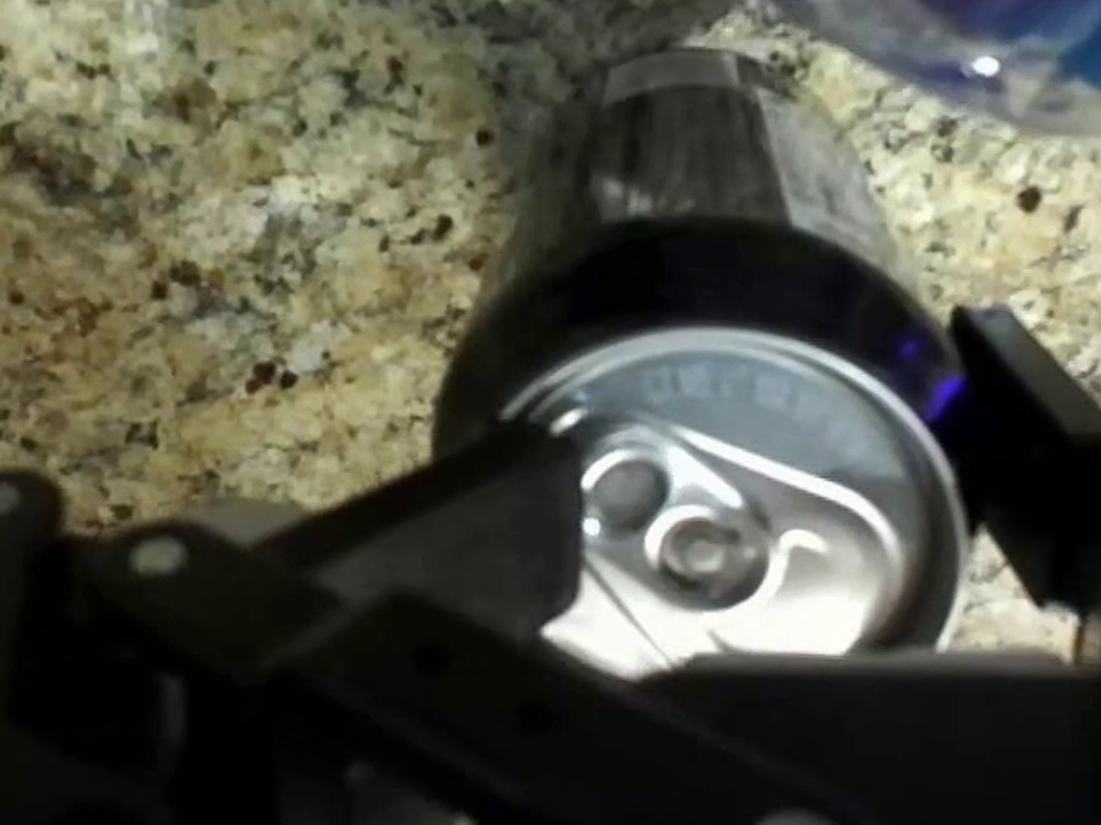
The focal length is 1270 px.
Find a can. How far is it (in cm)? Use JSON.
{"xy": [699, 328], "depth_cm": 13.6}
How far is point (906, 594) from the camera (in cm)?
14.1
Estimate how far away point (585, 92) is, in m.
0.238
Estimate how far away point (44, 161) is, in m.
0.244
